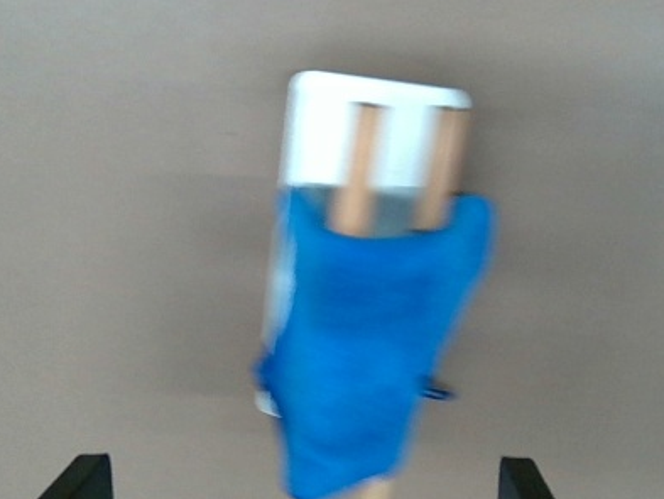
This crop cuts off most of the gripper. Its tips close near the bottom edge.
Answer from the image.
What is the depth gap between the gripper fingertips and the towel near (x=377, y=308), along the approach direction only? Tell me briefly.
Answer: 15.9 centimetres.
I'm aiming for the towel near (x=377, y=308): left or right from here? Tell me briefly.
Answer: Right, as far as I can tell.
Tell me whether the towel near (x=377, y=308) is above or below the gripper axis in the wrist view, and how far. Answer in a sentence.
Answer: Go 1.9 centimetres up.
